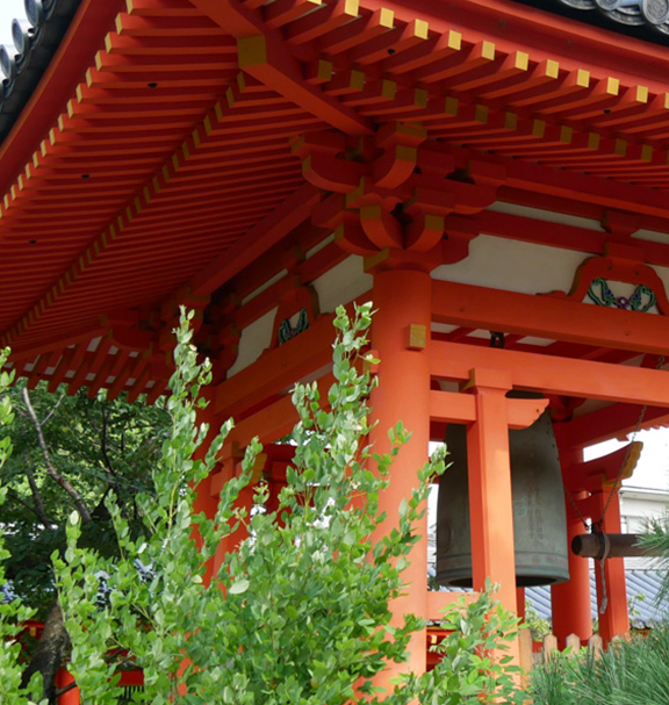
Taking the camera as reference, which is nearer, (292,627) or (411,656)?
(292,627)

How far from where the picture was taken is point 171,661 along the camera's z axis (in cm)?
223

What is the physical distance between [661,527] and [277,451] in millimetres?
4255

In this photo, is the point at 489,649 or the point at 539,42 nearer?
the point at 489,649

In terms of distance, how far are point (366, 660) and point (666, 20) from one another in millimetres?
2612

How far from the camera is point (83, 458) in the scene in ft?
36.4

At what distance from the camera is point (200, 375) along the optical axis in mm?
2556

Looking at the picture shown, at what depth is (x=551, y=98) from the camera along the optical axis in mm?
3896

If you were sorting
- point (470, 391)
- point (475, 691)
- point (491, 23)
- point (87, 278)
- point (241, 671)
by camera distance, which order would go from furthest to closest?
point (87, 278) > point (470, 391) > point (491, 23) > point (475, 691) > point (241, 671)

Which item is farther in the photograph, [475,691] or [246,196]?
[246,196]

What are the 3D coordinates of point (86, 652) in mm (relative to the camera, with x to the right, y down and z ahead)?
(-496, 601, 2192)

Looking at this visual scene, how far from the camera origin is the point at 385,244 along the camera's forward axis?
449 cm

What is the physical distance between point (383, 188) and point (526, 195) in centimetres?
97

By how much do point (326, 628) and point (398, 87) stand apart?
2.29 meters

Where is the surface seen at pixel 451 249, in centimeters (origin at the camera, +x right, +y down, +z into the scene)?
(51, -45, 470)

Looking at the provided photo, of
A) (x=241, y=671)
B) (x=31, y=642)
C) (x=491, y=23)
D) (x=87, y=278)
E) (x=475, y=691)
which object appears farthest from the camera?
(x=31, y=642)

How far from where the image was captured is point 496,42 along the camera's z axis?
3616 millimetres

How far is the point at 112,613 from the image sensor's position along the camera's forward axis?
2326mm

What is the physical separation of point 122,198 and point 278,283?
1.10 m

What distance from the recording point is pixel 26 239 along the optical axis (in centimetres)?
505

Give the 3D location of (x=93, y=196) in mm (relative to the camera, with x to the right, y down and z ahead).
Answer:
(-1037, -671, 4719)

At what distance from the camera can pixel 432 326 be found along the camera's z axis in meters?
5.89

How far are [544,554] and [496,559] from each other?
1.36m
